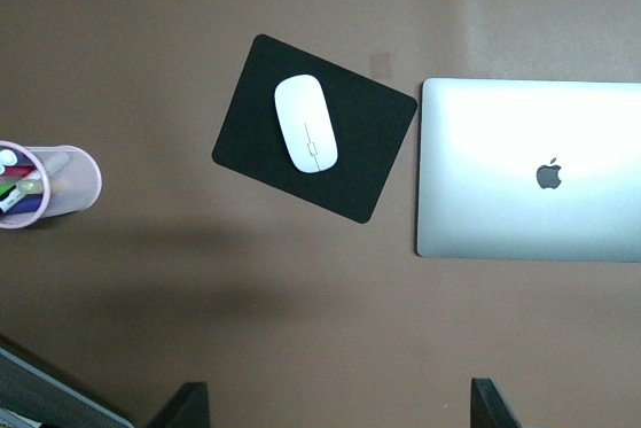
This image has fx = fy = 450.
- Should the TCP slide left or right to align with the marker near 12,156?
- left
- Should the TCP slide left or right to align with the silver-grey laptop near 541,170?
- right
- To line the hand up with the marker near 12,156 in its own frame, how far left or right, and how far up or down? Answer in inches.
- 13.3 in left and 4.0 in up
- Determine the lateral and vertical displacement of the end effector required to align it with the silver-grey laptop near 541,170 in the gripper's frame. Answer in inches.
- 8.3 in right and 3.6 in up
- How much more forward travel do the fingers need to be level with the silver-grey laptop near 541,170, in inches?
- around 14.5 in
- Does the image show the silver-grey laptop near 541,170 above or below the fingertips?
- above
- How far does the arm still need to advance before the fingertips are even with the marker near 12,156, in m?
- around 0.271 m
